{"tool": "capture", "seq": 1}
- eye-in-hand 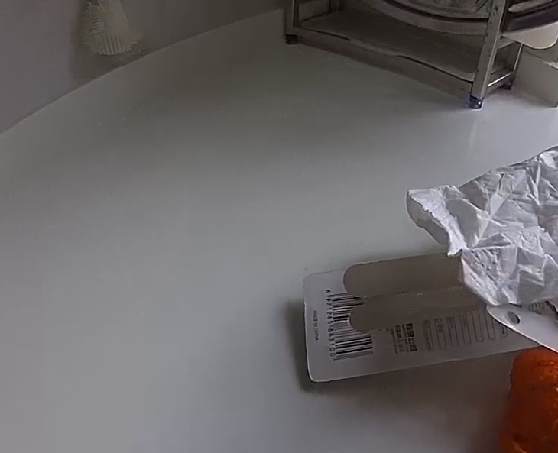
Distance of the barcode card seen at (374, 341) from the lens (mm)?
181
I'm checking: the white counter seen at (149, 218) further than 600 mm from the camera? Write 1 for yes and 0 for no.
0
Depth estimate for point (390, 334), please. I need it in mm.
180
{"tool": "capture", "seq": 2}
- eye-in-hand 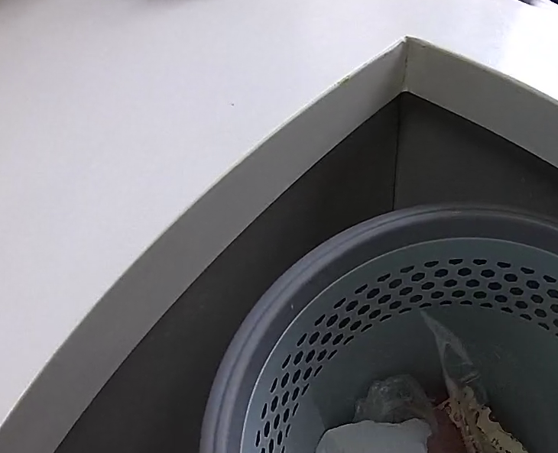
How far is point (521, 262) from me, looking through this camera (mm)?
241
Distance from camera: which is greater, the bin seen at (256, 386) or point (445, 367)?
point (445, 367)
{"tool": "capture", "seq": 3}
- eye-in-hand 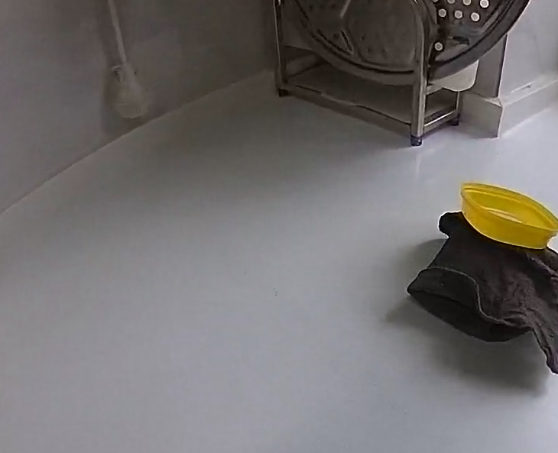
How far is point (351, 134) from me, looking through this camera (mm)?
496
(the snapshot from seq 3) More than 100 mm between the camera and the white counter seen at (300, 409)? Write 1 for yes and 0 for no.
1
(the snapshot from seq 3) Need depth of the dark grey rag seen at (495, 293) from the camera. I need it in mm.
266
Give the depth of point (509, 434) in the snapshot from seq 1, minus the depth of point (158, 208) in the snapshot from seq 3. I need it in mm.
-294
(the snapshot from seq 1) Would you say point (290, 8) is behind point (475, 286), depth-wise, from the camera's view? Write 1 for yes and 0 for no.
1
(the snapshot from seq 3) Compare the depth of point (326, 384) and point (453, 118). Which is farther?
point (453, 118)
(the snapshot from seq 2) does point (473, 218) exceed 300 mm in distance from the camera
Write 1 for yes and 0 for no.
0
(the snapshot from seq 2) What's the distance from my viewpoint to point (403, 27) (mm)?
228
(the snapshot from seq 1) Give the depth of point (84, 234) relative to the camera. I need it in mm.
266
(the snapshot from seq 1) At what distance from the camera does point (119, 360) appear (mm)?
199
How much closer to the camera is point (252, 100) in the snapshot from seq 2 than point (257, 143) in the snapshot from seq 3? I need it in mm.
301
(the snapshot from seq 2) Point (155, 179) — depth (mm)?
183
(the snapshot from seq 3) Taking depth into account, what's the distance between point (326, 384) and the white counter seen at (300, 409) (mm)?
22
